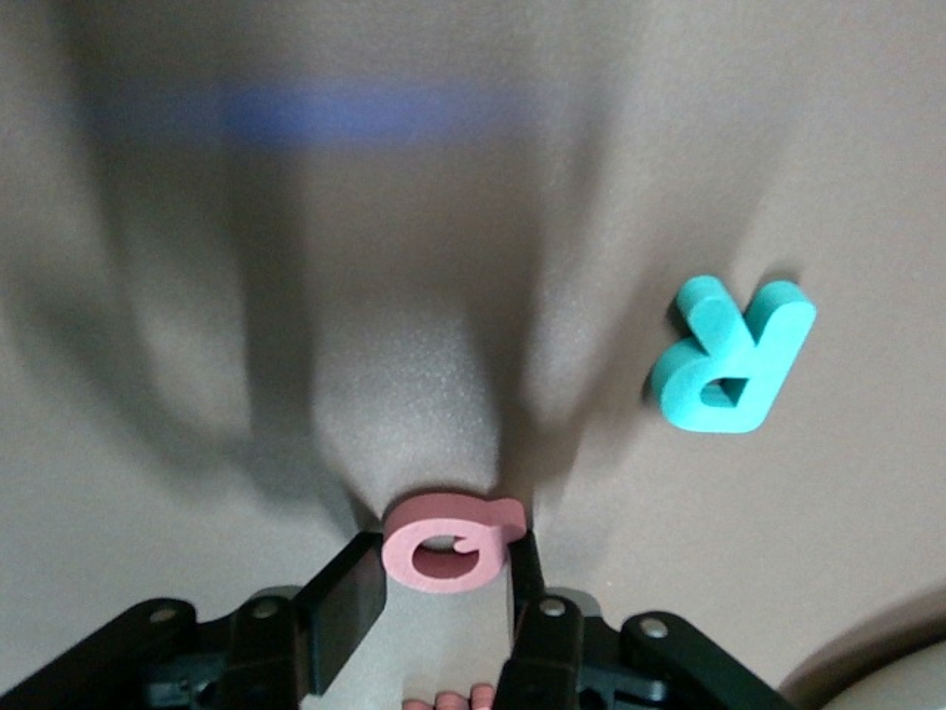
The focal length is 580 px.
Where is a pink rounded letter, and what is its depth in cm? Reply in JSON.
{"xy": [484, 525], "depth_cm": 14.1}
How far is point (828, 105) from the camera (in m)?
0.09
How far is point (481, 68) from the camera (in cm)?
8.8
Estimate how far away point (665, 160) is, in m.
0.10
